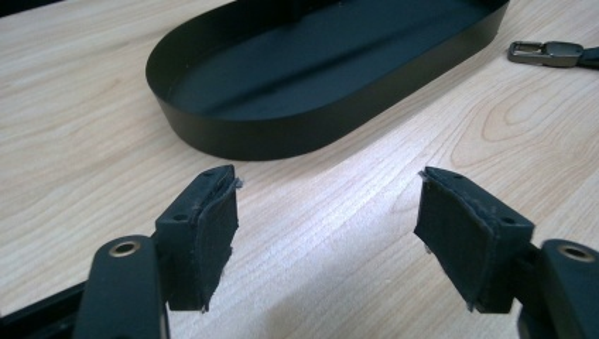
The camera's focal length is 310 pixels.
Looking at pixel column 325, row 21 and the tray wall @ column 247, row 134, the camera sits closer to the tray wall @ column 247, row 134.
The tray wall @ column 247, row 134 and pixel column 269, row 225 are 47 millimetres apart.
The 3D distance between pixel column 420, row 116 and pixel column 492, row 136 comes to 41 millimetres.
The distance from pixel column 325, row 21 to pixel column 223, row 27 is 91 millimetres.
